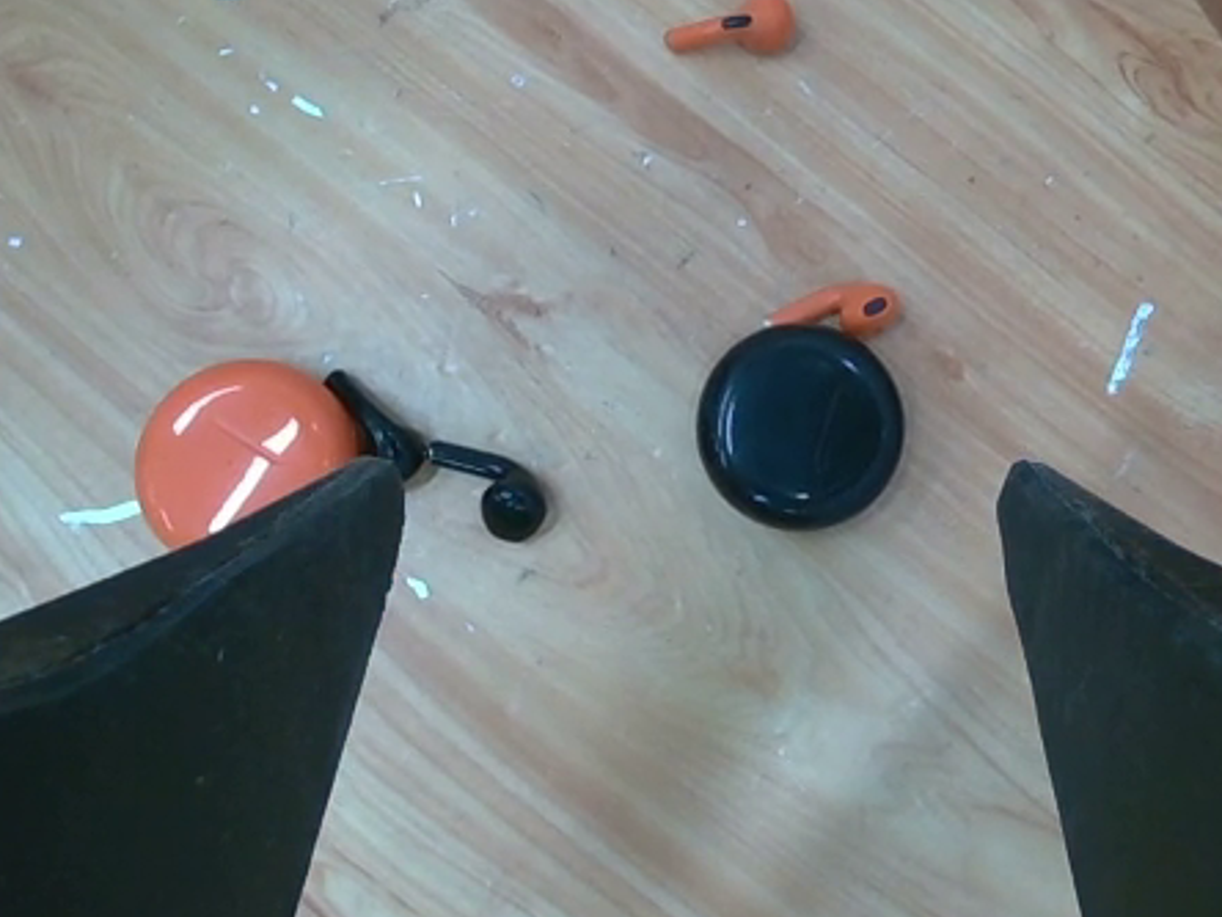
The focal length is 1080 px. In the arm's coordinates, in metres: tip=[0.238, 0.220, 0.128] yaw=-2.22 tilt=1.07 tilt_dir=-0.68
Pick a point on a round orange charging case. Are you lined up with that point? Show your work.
Round orange charging case: at (246, 433)
Where the gripper would land if lowered vertically: (688, 525)
Offset right in the image ≈ -0.100 m
Offset up in the image ≈ 0.019 m
Image right, in the arm's axes = (cos(yaw), sin(yaw)) = (cos(-2.22), sin(-2.22)) = (-0.605, -0.797)
Image up, in the arm's axes = (-sin(yaw), cos(yaw)) = (0.797, -0.605)
Move = offset right · image right + offset up · image up = -0.100 · (-0.605, -0.797) + 0.019 · (0.797, -0.605) = (0.076, 0.068) m
New position = tip + move = (0.238, 0.220) + (0.076, 0.068) = (0.314, 0.288) m
Distance to move = √(0.076² + 0.068²) = 0.102 m
Lined up (within 0.02 m)? 0.102 ≥ 0.02, so no
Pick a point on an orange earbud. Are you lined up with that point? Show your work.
Orange earbud: at (760, 26)
Where the gripper would land if lowered vertically: (688, 525)
Offset right in the image ≈ 0.017 m
Offset up in the image ≈ 0.125 m
Image right, in the arm's axes = (cos(yaw), sin(yaw)) = (cos(-2.22), sin(-2.22)) = (-0.605, -0.797)
Image up, in the arm's axes = (-sin(yaw), cos(yaw)) = (0.797, -0.605)
Move = offset right · image right + offset up · image up = 0.017 · (-0.605, -0.797) + 0.125 · (0.797, -0.605) = (0.089, -0.089) m
New position = tip + move = (0.238, 0.220) + (0.089, -0.089) = (0.327, 0.131) m
Distance to move = √(0.089² + (-0.089)²) = 0.126 m
Lined up (within 0.02 m)? 0.126 ≥ 0.02, so no
